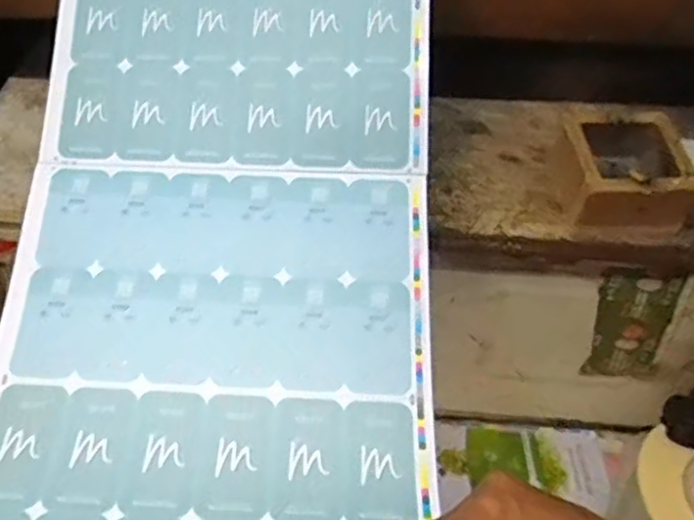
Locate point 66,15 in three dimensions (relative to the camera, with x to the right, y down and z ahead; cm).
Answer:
(-28.0, -24.3, 63.9)

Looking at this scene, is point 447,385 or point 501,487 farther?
point 447,385

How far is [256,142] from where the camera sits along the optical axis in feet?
2.073

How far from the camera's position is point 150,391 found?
56.1 centimetres

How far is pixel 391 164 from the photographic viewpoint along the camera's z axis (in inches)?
24.88

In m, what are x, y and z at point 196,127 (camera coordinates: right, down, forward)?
(-0.145, -0.126, 0.632)

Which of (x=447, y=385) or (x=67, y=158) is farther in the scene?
(x=447, y=385)

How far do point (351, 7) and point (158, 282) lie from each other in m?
0.316

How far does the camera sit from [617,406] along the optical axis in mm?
989

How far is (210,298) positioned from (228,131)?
0.525 ft

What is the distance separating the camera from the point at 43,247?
596 mm

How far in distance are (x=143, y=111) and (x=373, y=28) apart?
23.4 centimetres

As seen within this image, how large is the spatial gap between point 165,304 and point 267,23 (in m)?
0.282

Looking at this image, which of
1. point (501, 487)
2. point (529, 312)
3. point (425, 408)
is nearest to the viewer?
point (501, 487)

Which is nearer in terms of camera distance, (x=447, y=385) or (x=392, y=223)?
(x=392, y=223)

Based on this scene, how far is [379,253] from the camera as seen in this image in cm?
60.6

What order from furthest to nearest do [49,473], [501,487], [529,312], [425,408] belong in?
[529,312]
[425,408]
[49,473]
[501,487]

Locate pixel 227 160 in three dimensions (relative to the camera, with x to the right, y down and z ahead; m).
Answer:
(-0.113, -0.095, 0.629)

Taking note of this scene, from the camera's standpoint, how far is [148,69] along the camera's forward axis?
636 mm

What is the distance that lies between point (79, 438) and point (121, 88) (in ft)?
1.040

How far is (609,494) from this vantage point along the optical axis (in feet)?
3.199

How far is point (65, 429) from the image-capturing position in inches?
21.24

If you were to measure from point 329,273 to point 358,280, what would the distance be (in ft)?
0.086
